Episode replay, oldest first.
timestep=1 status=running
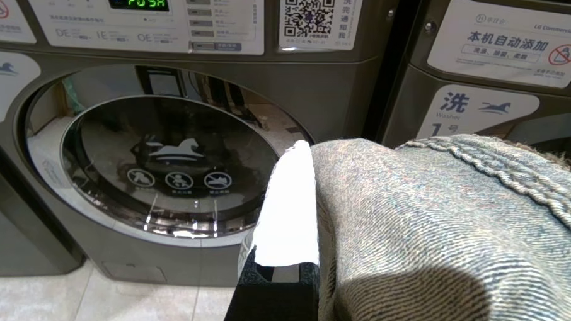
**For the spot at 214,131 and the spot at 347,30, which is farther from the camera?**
the spot at 214,131

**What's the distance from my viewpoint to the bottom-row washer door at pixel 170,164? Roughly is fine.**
775mm

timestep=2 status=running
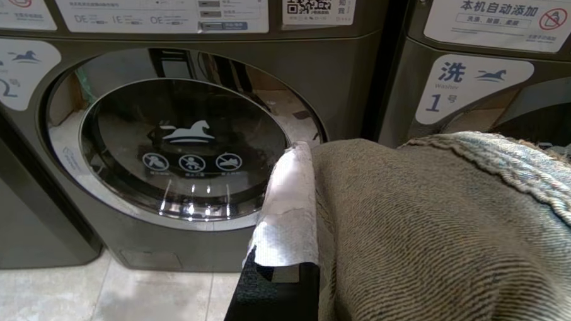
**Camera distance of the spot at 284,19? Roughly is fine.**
580mm

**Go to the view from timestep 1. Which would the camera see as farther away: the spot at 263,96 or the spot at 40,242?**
the spot at 40,242

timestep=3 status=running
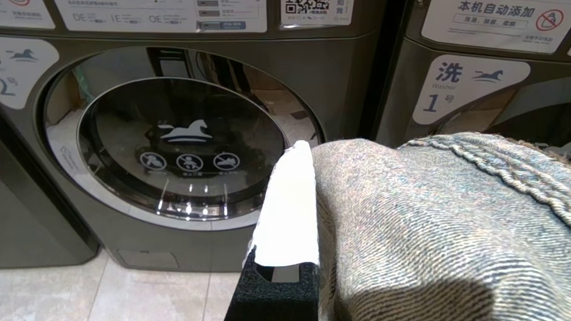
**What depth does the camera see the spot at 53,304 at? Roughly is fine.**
1217mm

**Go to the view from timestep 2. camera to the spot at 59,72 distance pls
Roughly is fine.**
655mm

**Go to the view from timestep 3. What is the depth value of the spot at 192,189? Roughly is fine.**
923mm

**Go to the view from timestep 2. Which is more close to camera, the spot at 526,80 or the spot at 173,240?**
the spot at 526,80

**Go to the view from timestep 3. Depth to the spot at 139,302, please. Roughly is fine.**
1222mm

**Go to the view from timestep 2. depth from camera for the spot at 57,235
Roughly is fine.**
1123mm

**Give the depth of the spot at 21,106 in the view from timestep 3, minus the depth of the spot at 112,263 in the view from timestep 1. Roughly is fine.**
-400mm

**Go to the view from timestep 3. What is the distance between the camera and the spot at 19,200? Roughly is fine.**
981mm

